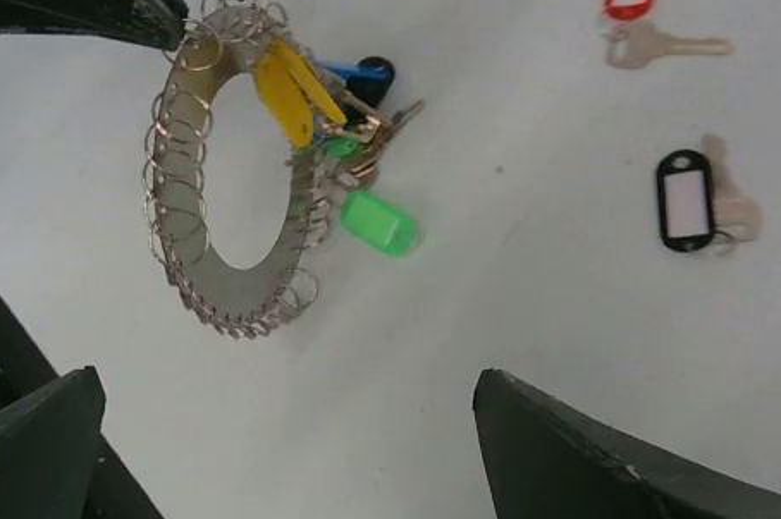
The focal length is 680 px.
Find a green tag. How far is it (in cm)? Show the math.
Pixel: (372, 217)
Opposite edges: (345, 203), (414, 244)
Size in pixels = sqrt((414 - 345)**2 + (244 - 203)**2) = 80 px
Actual size ~ 4.1 cm
Distance from the camera = focal length * actual size / size in pixels = 680 * 4.1 / 80 = 34.8 cm
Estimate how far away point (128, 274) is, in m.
0.404
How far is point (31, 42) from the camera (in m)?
0.498
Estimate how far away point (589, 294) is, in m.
0.300
